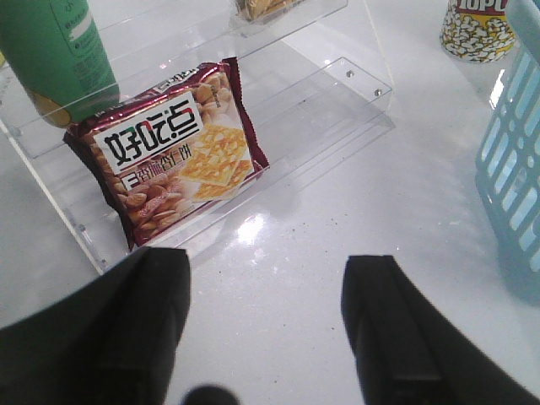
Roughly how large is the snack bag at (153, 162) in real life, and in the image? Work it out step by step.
Actual span ≈ 13.6 cm
Edges: (101, 188), (247, 116)
Span in pixels = √((247 − 101)² + (188 − 116)²) = 163 px
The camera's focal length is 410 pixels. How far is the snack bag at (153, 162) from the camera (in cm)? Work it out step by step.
Depth = focal length × actual span / span in pixels = 410 × 13.6 / 163 = 34.2 cm
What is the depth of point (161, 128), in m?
0.316
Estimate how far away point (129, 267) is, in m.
0.099
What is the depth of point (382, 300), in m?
0.092
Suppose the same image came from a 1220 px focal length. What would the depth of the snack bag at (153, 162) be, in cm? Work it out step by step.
Depth = focal length × actual span / span in pixels = 1220 × 13.6 / 163 = 101.8 cm
